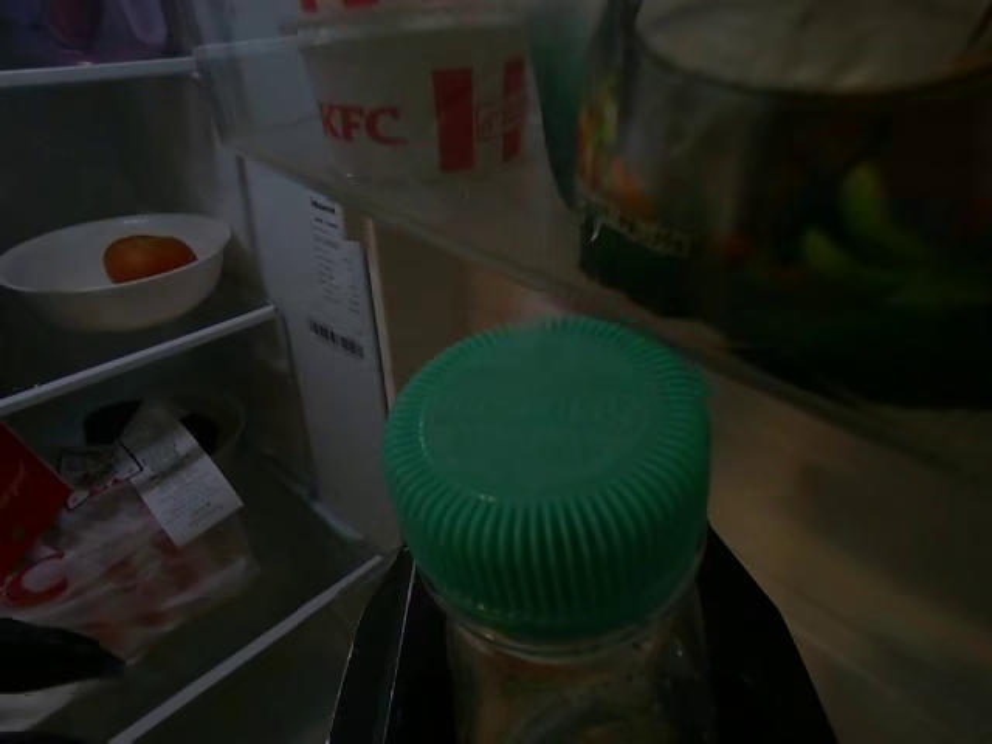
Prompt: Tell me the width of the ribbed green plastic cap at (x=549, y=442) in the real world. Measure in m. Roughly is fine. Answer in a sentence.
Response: The span of the ribbed green plastic cap at (x=549, y=442) from edge to edge is 0.03 m.

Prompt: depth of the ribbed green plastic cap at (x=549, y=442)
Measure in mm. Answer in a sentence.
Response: The distance between the lens and the ribbed green plastic cap at (x=549, y=442) is 60 mm.

